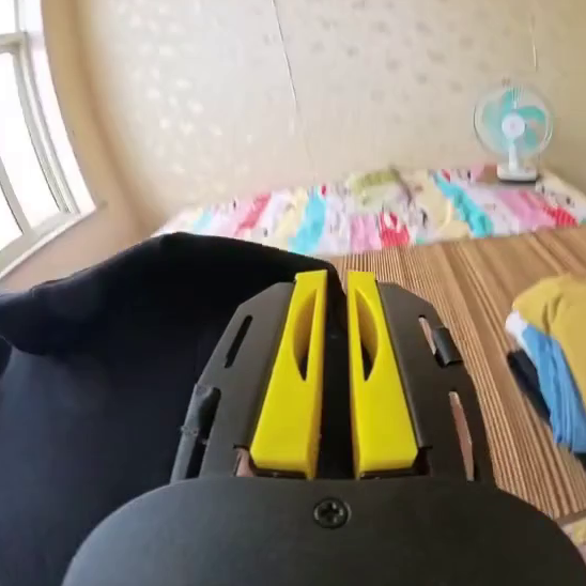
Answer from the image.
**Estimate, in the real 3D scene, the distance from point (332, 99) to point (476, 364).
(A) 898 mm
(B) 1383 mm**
B

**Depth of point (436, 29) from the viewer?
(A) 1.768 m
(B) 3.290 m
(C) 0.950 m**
C

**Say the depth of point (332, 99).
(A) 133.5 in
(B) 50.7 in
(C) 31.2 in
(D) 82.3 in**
B

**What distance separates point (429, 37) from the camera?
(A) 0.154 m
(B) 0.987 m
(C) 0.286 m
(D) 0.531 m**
B

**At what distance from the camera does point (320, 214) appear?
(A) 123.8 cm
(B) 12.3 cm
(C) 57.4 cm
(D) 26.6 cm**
A

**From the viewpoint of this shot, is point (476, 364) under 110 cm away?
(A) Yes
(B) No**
A

